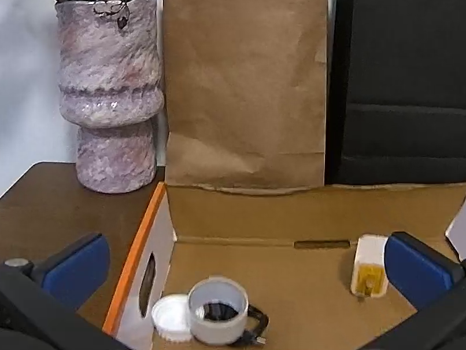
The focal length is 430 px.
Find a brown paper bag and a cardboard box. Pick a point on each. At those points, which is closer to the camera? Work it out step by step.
Brown paper bag: at (245, 44), depth ≈ 51.4 cm
Cardboard box: at (290, 248), depth ≈ 42.6 cm
Depths: 42.6 < 51.4
Answer: cardboard box
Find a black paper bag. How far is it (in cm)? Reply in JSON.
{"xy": [435, 24], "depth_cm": 45.3}
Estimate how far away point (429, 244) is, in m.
0.43
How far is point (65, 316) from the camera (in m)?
0.07
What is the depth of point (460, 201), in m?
0.42
